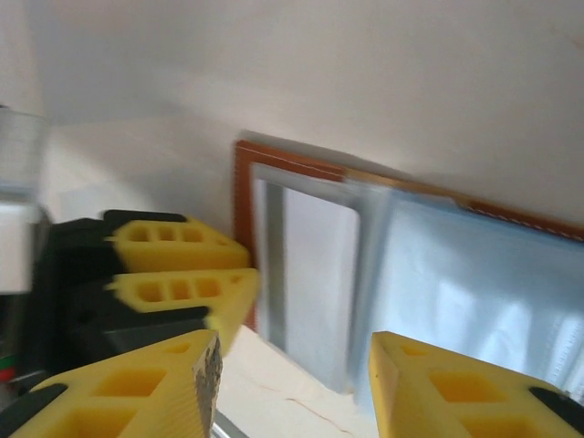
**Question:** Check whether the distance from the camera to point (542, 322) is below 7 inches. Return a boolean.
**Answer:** True

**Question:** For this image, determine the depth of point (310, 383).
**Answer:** Point (310, 383) sits about 7 inches away.

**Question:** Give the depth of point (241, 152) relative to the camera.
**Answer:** Maybe 6 inches.

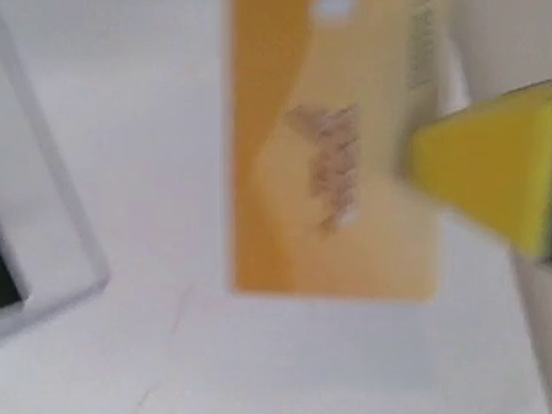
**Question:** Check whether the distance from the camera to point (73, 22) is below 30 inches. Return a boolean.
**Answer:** True

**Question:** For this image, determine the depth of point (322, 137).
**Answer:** Point (322, 137) sits about 7 inches away.

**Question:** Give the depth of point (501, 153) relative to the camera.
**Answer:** Maybe 6 inches.

